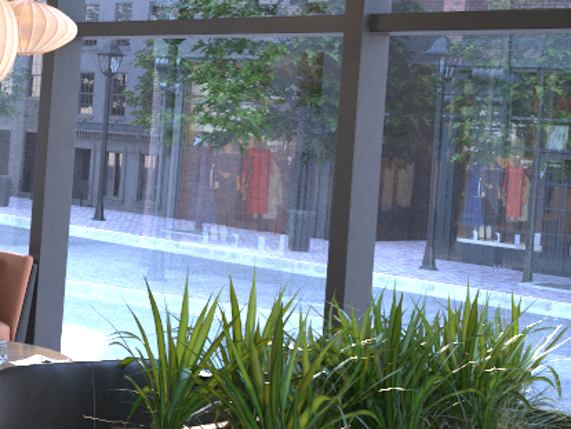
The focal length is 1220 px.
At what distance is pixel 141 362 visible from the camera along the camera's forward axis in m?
3.88

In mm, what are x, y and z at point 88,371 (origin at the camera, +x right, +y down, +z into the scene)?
(-598, 479, 3719)

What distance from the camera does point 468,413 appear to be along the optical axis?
13.5 ft

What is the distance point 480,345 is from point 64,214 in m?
3.08

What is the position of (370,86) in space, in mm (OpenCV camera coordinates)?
(363, -557, 5357)

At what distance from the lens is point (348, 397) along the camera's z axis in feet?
12.6

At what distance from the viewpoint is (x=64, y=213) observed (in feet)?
22.2

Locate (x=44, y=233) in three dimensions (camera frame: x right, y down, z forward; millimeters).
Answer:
(-1324, 110, 6670)

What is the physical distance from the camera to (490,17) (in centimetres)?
495

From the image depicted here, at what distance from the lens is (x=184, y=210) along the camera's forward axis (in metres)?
6.23

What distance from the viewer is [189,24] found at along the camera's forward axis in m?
6.01

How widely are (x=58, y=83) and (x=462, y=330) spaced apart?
3.27 metres

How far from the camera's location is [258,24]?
572cm

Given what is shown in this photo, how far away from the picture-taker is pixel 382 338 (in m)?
4.23
